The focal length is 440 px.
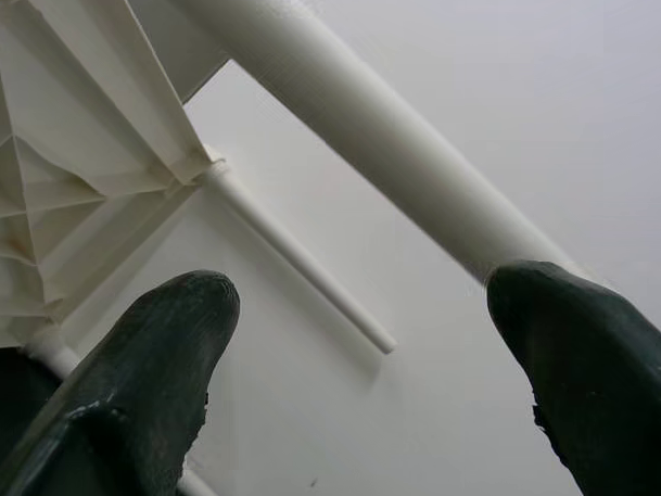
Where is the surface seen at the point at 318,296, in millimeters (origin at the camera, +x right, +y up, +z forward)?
(-19, -75, 687)

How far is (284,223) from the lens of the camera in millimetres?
668

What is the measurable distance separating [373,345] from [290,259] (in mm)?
184

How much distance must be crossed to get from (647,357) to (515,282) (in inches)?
1.15

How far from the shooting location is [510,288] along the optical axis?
91 millimetres

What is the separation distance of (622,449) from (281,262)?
631mm

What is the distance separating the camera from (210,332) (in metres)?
0.08

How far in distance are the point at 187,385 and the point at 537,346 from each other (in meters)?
0.06

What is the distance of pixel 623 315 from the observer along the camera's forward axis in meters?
0.07

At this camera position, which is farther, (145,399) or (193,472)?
(193,472)

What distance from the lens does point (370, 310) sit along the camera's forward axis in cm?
67.3

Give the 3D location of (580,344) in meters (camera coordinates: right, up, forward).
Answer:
(0.040, -0.015, 0.071)

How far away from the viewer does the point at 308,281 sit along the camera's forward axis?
2.174ft

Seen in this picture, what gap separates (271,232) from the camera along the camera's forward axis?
0.64 meters

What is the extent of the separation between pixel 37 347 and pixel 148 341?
648 millimetres

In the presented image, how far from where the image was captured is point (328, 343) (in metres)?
0.68

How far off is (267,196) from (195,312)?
61.0cm

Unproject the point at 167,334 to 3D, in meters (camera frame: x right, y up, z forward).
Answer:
(-0.025, -0.013, 0.068)

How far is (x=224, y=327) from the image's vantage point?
0.09m
